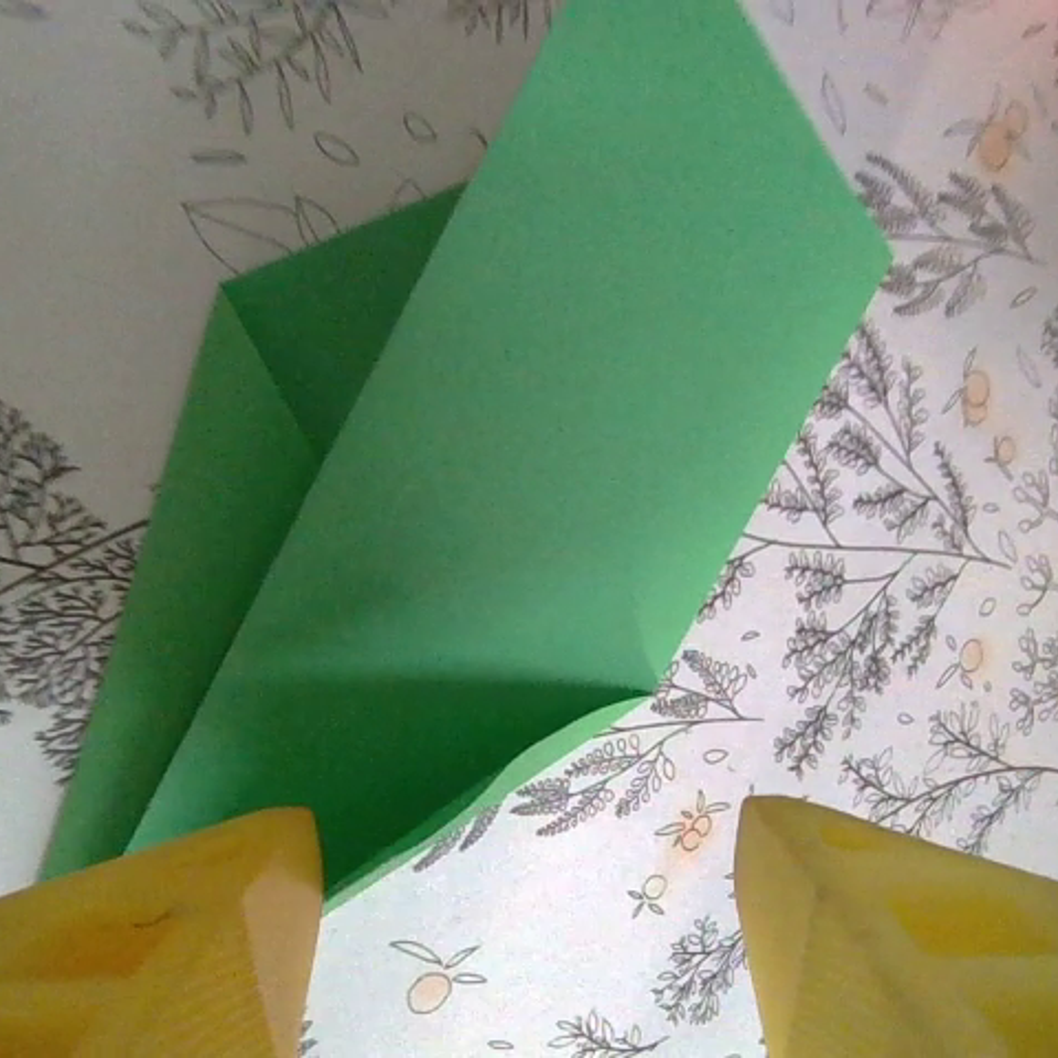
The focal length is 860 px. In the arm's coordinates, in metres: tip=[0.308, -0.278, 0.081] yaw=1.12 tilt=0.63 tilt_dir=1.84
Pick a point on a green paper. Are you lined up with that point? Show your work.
Green paper: at (649, 281)
Spot straight below the gripper: (361, 721)
Error right in the image ~ 0.052 m
Error up in the image ~ 0.075 m
Image right, in the arm's axes = (cos(yaw), sin(yaw)) = (cos(1.12), sin(1.12)) = (0.436, 0.900)
Image up, in the arm's axes = (-sin(yaw), cos(yaw)) = (-0.900, 0.436)
Move = error right * image right + error up * image up = 0.052 * (0.436, 0.900) + 0.075 * (-0.900, 0.436) = (-0.045, 0.080) m
Goal = tip + move = (0.308, -0.278) + (-0.045, 0.080) = (0.263, -0.198) m
Distance to move = sqrt((-0.045)**2 + 0.080**2) = 0.092 m
Lined up (within 0.02 m)? 0.092 >= 0.02, so no
